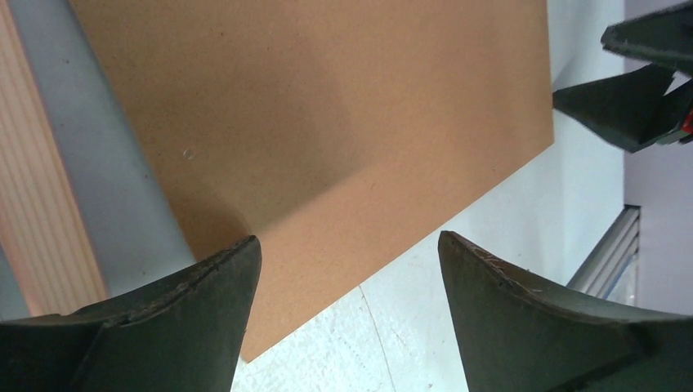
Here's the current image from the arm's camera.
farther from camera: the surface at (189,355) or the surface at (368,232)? the surface at (368,232)
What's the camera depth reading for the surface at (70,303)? 116mm
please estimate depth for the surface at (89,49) 110mm
